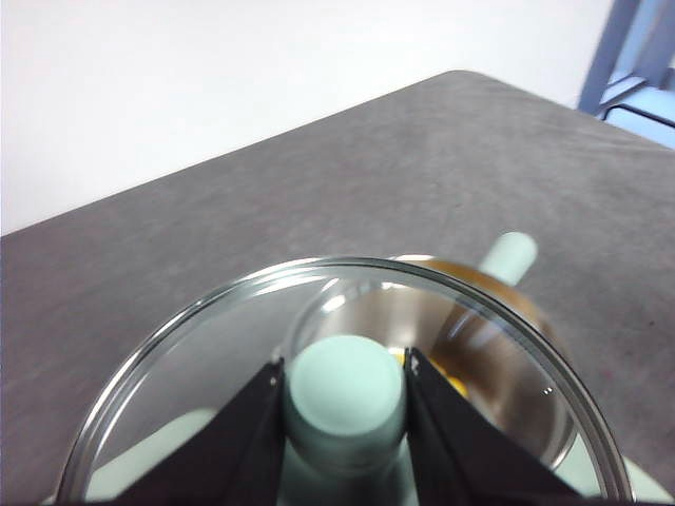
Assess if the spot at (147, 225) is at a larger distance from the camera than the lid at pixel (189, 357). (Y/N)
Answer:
Y.
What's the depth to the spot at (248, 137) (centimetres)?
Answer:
68.8cm.
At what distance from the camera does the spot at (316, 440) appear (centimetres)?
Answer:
10.2cm.
